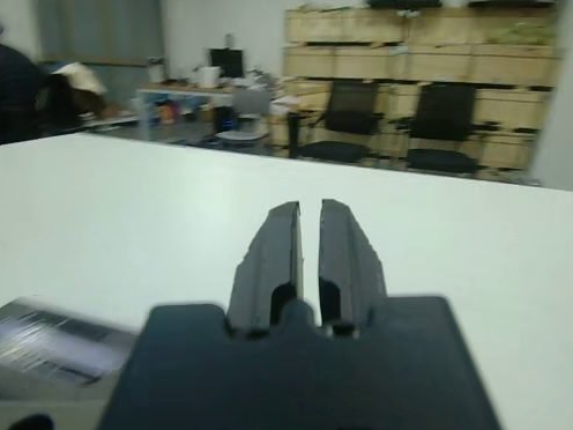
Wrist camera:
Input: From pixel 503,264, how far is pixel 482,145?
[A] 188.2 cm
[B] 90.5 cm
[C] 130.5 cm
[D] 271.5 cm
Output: [D] 271.5 cm
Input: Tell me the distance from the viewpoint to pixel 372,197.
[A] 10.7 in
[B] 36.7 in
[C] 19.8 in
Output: [C] 19.8 in
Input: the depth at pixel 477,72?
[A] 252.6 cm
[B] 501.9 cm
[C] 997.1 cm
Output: [A] 252.6 cm
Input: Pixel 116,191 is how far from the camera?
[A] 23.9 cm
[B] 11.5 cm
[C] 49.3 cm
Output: [C] 49.3 cm
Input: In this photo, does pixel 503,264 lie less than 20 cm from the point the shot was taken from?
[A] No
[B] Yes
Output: [A] No
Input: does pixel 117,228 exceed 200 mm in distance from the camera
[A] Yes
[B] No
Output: [A] Yes
